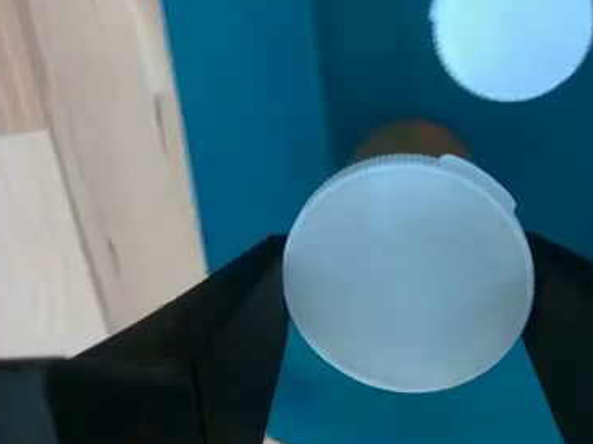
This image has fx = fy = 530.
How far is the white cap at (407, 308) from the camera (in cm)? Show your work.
Real span ≈ 4.4 cm
Endpoints: (407, 155), (407, 391)
Apparent span = 391 − 155 = 236 px
Distance from the camera = focal length × real span ÷ apparent span = 530 × 4.4 ÷ 236 = 9.9 cm
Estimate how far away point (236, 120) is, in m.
0.11
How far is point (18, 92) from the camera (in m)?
0.19
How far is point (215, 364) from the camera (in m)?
0.07
